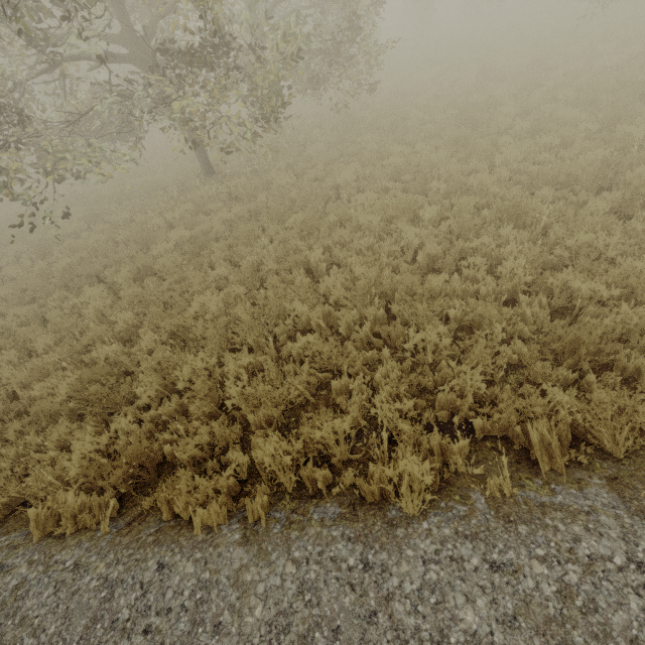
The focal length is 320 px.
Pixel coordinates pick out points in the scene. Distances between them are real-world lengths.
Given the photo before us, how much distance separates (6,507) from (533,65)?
19795 mm

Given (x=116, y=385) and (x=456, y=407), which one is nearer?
(x=456, y=407)

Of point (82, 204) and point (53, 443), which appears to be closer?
point (53, 443)

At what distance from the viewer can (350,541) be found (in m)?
2.91

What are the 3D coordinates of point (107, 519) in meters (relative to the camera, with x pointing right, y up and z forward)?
(-2.47, -2.26, 3.70)

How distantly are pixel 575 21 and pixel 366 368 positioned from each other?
23037mm

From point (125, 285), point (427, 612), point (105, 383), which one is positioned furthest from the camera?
point (125, 285)

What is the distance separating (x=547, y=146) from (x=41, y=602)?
38.2ft

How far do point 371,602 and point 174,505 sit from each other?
2259 millimetres

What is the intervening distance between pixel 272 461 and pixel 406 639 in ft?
6.06

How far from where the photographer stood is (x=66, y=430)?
16.0ft

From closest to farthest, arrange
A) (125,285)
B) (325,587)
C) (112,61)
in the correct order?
(325,587), (125,285), (112,61)

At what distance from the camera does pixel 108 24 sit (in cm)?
677

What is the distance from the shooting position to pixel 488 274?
566 centimetres

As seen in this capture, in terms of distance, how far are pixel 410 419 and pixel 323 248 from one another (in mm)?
4376

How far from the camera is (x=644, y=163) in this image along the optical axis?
20.2 ft

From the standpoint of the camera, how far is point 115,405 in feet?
17.3

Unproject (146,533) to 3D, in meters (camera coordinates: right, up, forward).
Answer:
(-1.92, -2.30, 3.52)

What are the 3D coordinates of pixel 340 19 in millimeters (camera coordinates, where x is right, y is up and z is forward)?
(843, 14482, 15422)

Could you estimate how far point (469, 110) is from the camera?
9.88m

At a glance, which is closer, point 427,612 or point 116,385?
point 427,612

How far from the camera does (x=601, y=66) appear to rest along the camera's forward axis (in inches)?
416

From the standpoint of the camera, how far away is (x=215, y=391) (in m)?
4.60
